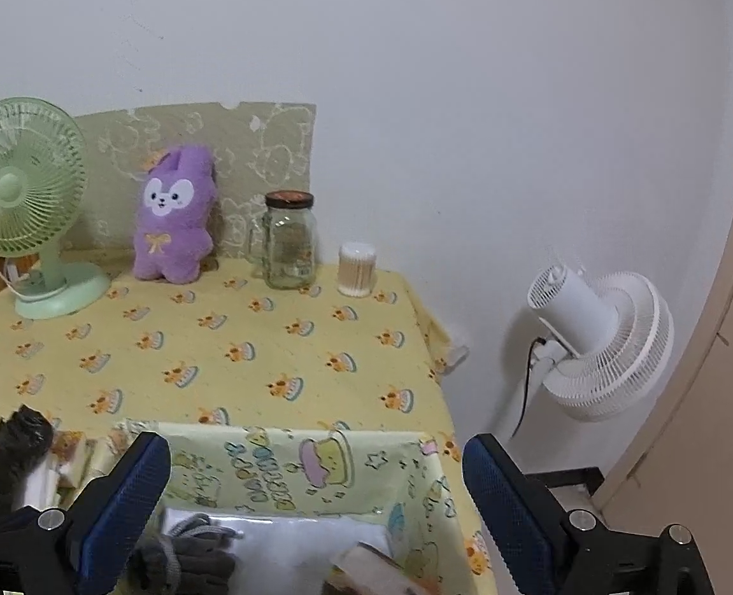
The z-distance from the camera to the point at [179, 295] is 53.4 cm.
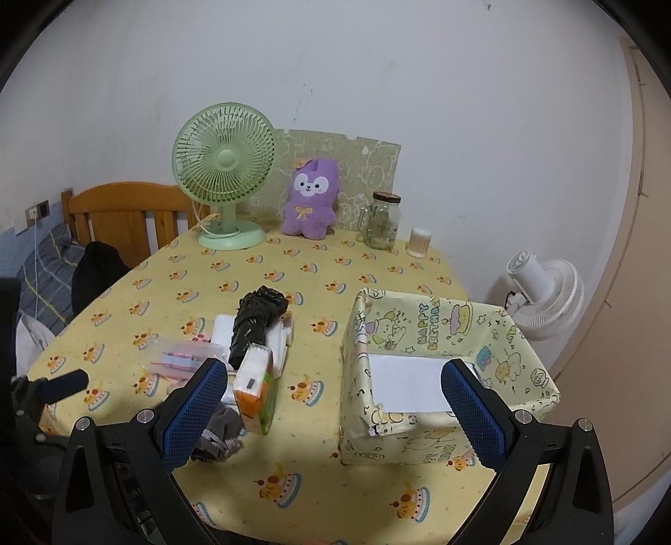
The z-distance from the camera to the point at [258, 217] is 73.5 cm.
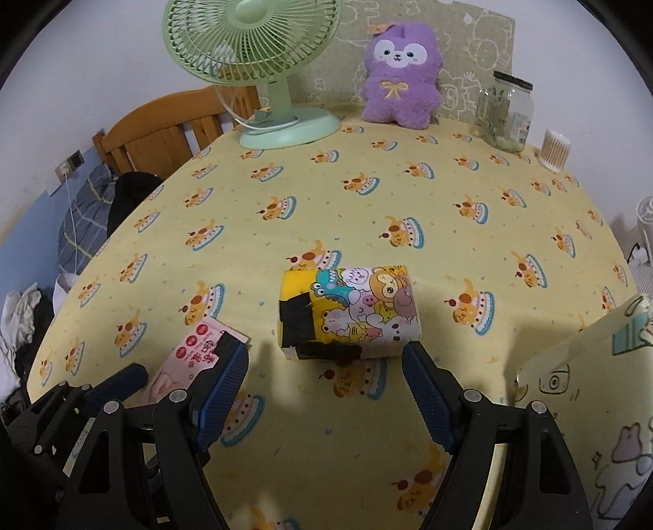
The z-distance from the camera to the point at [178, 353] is 13.7 cm.
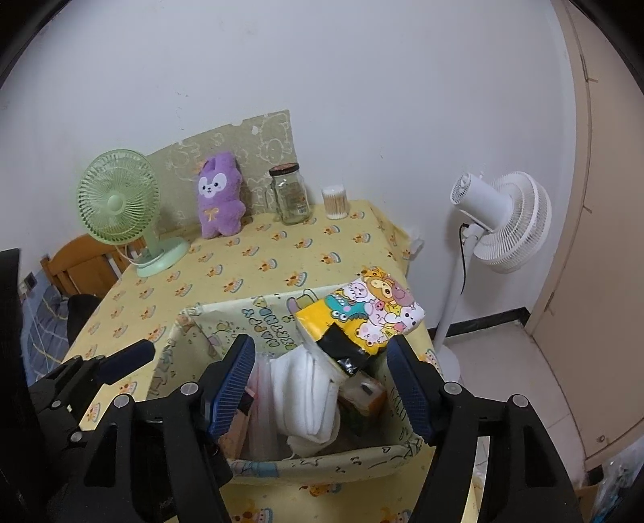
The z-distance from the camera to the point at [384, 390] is 15.7 cm.
